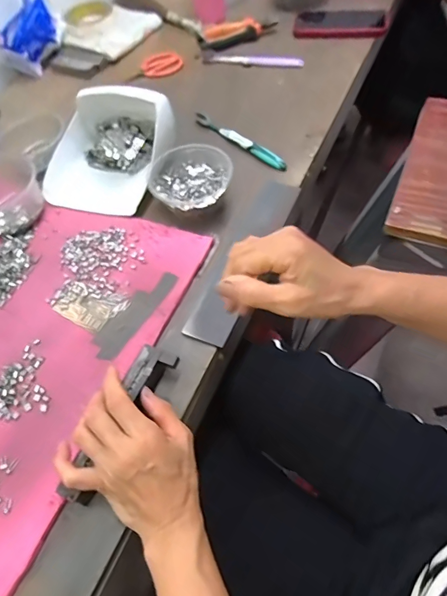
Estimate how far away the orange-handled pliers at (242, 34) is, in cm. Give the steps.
Opposite edges: (199, 45), (276, 21)
Real span across the line of sight ≈ 15.2 cm
Span in pixels = √((276 − 199)² + (45 − 21)²) = 81 px
Focal length ≈ 400 px
Distance from the camera = focal length × real span / span in pixels = 400 × 15.2 / 81 = 75.1 cm
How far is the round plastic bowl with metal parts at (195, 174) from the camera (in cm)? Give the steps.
Opposite edges: (148, 177), (231, 177)
Real span across the line of sight ≈ 10.8 cm
Span in pixels = 231 − 148 = 83 px
Distance from the camera = focal length × real span / span in pixels = 400 × 10.8 / 83 = 52.0 cm
